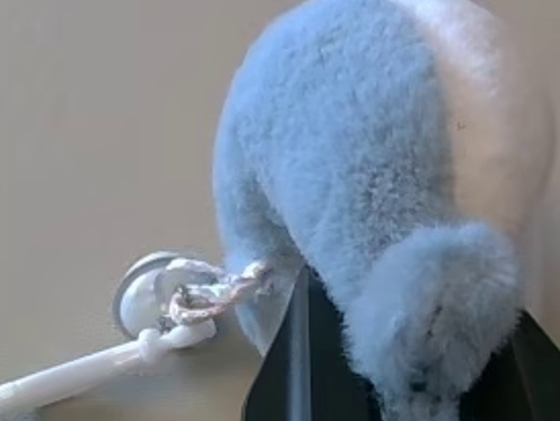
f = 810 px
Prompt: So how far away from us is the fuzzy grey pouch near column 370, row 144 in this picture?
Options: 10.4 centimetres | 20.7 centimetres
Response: 10.4 centimetres

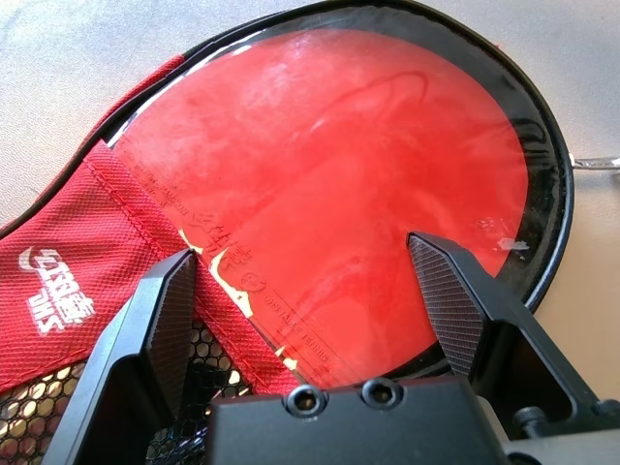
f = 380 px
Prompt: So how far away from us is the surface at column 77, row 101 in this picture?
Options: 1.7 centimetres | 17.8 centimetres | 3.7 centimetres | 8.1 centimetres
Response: 17.8 centimetres

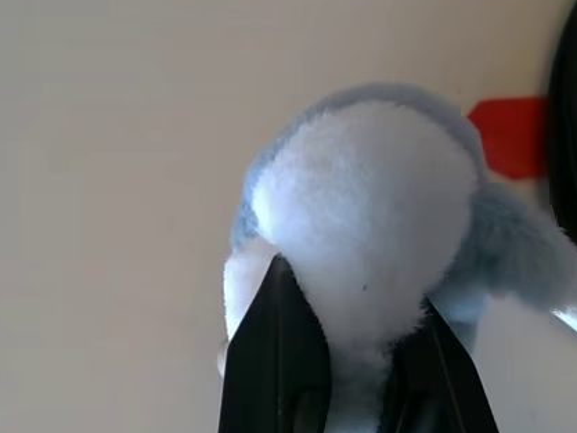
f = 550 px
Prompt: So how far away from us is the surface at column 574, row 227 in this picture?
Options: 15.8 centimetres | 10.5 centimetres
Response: 15.8 centimetres

